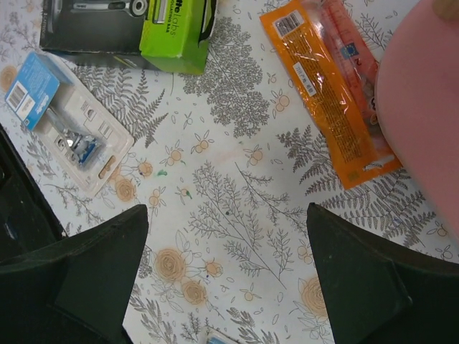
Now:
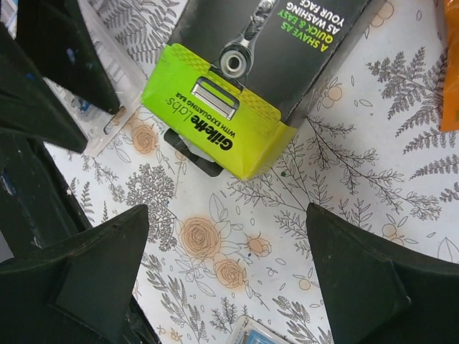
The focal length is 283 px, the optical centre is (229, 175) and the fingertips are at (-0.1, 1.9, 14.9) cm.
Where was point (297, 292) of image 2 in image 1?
[244, 303]
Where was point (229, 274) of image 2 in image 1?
[193, 293]
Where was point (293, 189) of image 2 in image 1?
[235, 224]
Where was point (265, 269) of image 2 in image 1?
[219, 287]
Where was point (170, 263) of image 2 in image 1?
[147, 287]
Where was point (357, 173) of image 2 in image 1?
[277, 210]
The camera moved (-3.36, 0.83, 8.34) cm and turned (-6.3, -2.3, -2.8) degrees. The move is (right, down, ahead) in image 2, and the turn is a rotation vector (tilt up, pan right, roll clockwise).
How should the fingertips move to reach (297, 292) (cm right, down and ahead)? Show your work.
In image 1: (244, 303)
Lens distortion: small
With the camera's turn undone = (244, 303) rotated by (6.3, 2.3, 2.8) degrees = (249, 268)
Shift in x = 249 - 297 = -48 px
Pixels from centre = 249 - 229 = 20 px
Depth = (focal length × move right - pixels from centre × move ahead) / shift = (283 × (-3.36) - 20 × 8.34) / (-48) = (-950.88 - 166.8) / (-48) = -1117.68 / (-48) = 23.3 cm
Right of the camera ≈ 5.7 cm
Down from the camera ≈ 9.8 cm
From the fingertips = (right, down, depth) - fingertips = (5.7, 9.8, 23.3) - (-0.1, 1.9, 14.9) = (5.8, 7.9, 8.4) cm
If I closed now, would that point be between the fingertips? no
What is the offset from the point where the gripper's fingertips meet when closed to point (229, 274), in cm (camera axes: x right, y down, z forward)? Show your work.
In image 1: (193, 293)
Lens distortion: small
With the camera's turn undone = (193, 293) rotated by (6.3, 2.3, 2.8) degrees = (201, 256)
Shift in x = 201 - 229 = -28 px
Pixels from centre = 201 - 229 = -28 px
Depth = (focal length × move right - pixels from centre × move ahead) / shift = (283 × (-3.36) - (-28) × 8.34) / (-28) = (-950.88 - (-233.52)) / (-28) = -717.36 / (-28) = 25.6 cm
Right of the camera = (x - centre x) × depth / focal length = (229 - 229) × 25.6 / 283 = 0.0 cm
Down from the camera = (y - centre y) × depth / focal length = (274 - 175) × 25.6 / 283 = 9.0 cm
From the fingertips = (right, down, depth) - fingertips = (0.0, 9.0, 25.6) - (-0.1, 1.9, 14.9) = (0.1, 7.1, 10.7) cm
If I closed now, would that point be between the fingertips? no
